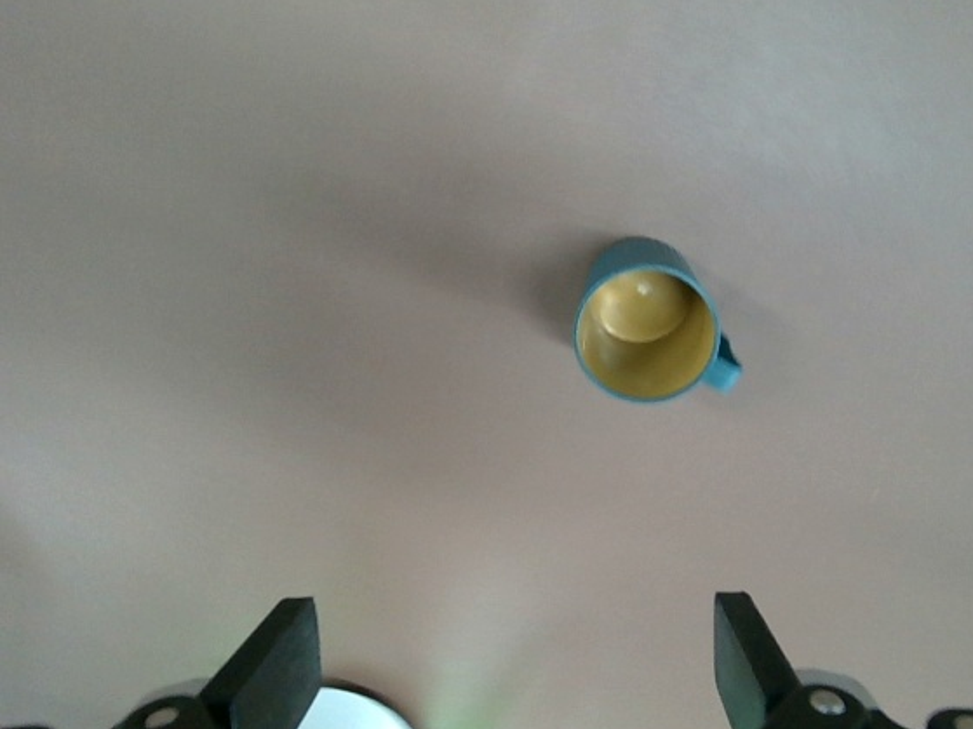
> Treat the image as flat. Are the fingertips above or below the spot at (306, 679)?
Above
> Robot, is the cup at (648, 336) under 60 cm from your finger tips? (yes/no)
Yes
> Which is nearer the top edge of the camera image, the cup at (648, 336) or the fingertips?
The cup at (648, 336)
